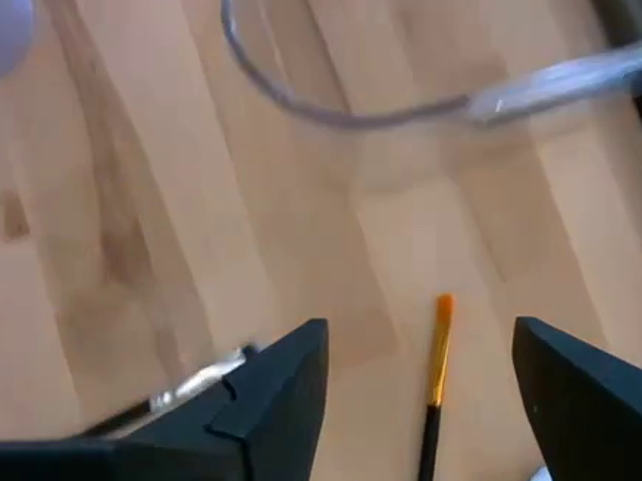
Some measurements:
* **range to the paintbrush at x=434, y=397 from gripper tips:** 10 cm
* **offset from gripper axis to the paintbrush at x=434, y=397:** right 1 cm / down 7 cm
